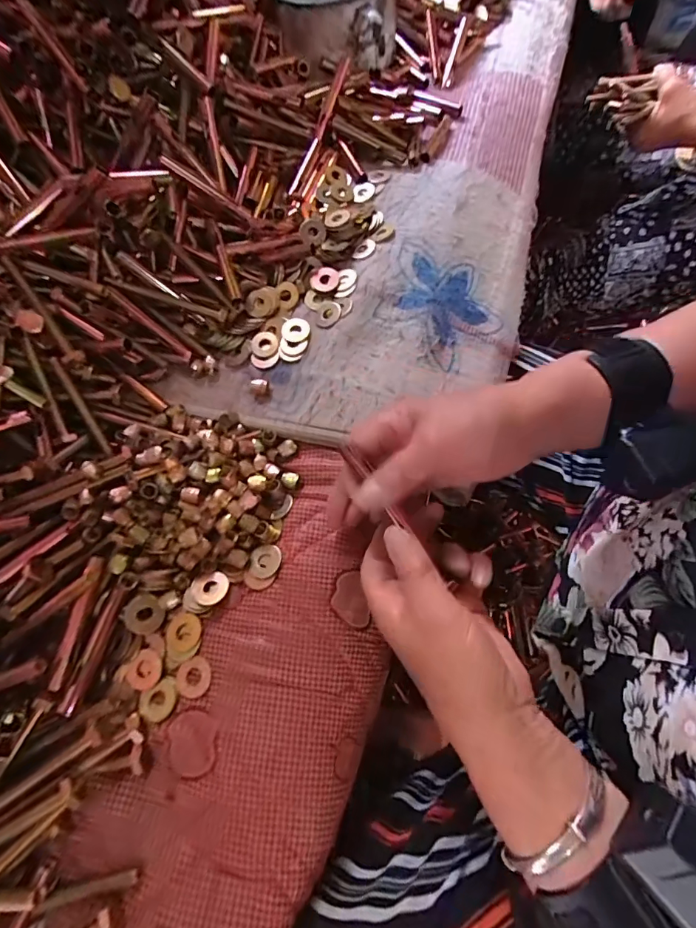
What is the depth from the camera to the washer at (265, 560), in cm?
31.2
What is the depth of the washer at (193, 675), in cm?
28.5
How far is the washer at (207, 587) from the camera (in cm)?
30.6
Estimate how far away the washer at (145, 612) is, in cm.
30.2
